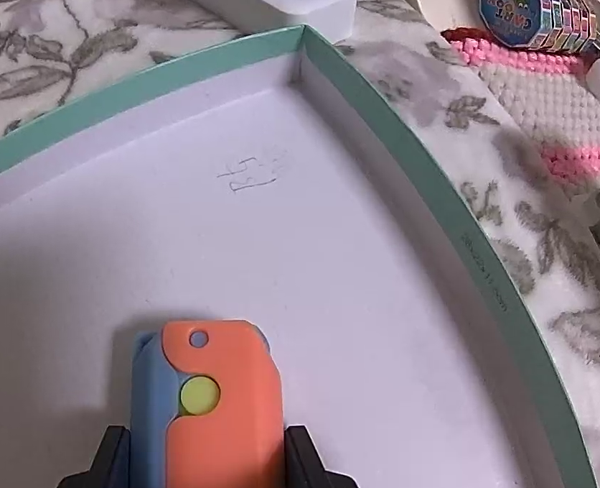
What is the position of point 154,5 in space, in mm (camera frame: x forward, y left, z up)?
(211, 71, 136)

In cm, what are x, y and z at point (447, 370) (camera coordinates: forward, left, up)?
(13.8, -5.1, -3.9)

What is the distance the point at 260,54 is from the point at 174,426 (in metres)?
0.139

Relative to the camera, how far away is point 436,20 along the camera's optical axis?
239 millimetres

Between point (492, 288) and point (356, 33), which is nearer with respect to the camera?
point (492, 288)

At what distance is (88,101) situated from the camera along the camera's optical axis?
0.141 meters

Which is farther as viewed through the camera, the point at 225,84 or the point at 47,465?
the point at 225,84

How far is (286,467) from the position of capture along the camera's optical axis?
0.327 feet

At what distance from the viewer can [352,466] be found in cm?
12.2

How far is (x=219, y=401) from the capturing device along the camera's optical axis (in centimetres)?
10.3

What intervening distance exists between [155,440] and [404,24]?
0.233 meters

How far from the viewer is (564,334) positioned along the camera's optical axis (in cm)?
15.2

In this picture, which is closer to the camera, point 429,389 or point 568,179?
point 429,389

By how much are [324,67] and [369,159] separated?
4.1cm

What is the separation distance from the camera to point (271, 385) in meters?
0.109

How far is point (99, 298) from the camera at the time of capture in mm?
135

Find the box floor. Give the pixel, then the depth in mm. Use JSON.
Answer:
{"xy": [384, 297], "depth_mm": 146}
